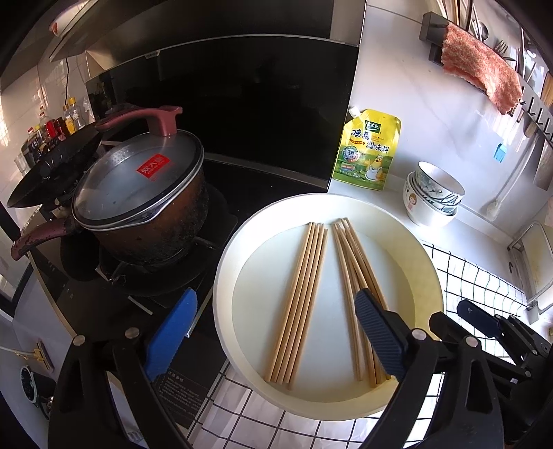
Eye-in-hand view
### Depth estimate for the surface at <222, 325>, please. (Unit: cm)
Along the camera's viewing axis, the surface at <222, 325> is 19.4 cm out.

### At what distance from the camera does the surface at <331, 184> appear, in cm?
In this image, the depth of the surface at <331, 184> is roughly 45.0 cm.

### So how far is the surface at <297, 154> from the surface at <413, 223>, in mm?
The distance of the surface at <297, 154> from the surface at <413, 223> is about 293 mm.

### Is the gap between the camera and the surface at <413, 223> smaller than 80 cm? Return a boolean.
True

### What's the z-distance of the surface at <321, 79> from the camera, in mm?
The surface at <321, 79> appears at a camera distance of 280 mm.

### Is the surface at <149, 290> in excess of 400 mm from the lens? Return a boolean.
False

